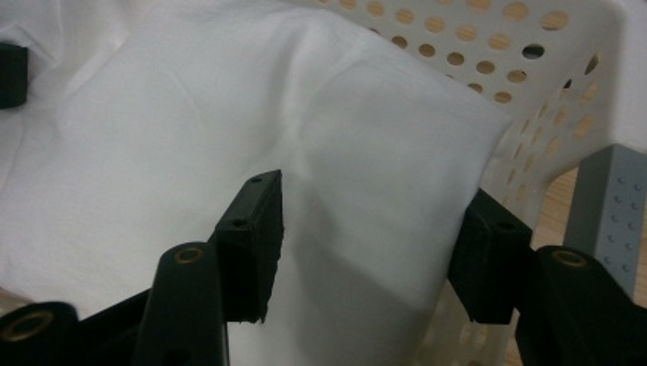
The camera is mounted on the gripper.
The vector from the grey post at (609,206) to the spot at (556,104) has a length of 7.1 centimeters.
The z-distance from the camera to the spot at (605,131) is 10.2 centimeters.
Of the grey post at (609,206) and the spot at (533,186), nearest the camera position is the grey post at (609,206).
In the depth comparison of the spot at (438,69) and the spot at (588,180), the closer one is the spot at (588,180).
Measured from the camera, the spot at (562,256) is 6.8 centimeters away.
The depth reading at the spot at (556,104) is 14.4 centimeters.
